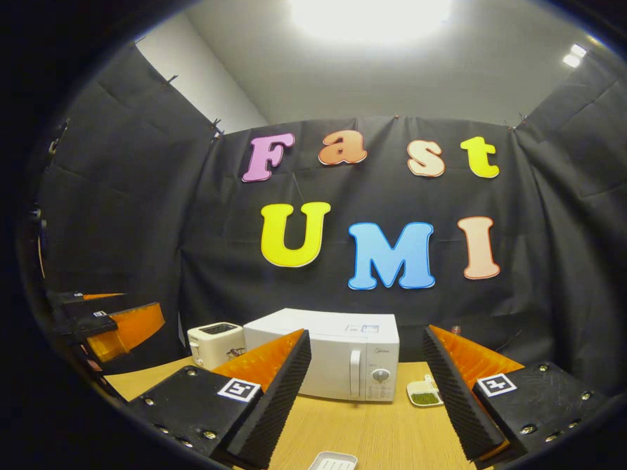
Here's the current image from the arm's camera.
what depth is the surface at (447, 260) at 30 inches.
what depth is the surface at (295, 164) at 42 inches.
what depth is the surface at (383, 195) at 36 inches.
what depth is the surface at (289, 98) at 84 inches.
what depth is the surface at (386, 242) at 34 inches.
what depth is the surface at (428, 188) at 34 inches.
